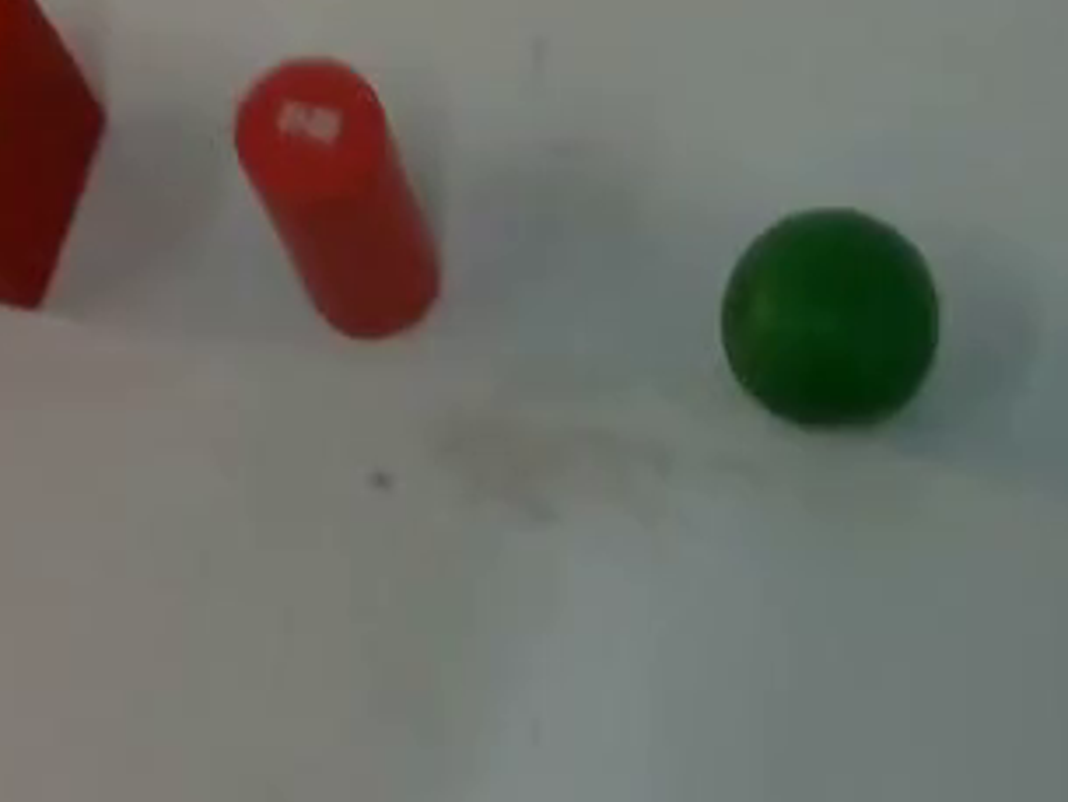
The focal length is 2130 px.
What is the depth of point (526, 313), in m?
0.462
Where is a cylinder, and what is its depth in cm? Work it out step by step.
Location: (320, 159)
Edge pixels: (278, 229), (400, 168)
Size in the image = √((400 − 278)² + (229 − 168)²) = 136 px
True size ≈ 2.7 cm
Depth = focal length × true size / size in the image = 2130 × 2.7 / 136 = 42.3 cm
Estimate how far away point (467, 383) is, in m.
0.457
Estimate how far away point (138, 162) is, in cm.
47.6
